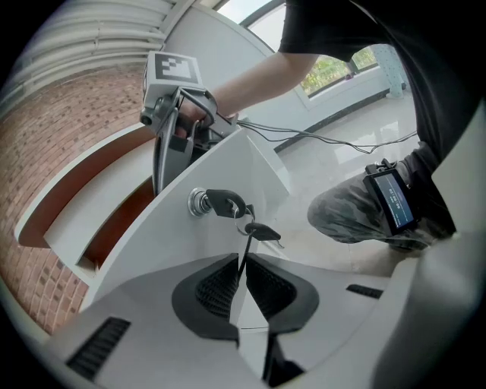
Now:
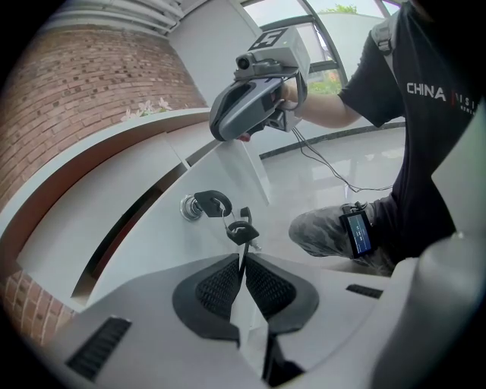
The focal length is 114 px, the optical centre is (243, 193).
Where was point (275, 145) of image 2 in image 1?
[289, 135]
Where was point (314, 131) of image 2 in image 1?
[326, 110]
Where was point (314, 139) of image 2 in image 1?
[329, 118]
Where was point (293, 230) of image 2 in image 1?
[312, 212]
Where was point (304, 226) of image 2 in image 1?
[324, 203]
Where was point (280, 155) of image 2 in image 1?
[297, 143]
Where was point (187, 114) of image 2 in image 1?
hidden
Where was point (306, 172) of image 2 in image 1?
[327, 155]
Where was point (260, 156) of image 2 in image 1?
[276, 149]
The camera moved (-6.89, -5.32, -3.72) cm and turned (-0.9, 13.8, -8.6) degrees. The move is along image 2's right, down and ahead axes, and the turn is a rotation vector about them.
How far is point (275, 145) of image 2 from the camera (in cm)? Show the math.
In image 1: (289, 135)
Lens distortion: too large to triangulate
Depth by eye ~ 163.8 cm
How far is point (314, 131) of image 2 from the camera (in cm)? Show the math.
In image 1: (326, 110)
Lens distortion: too large to triangulate
Depth by eye ~ 141.6 cm
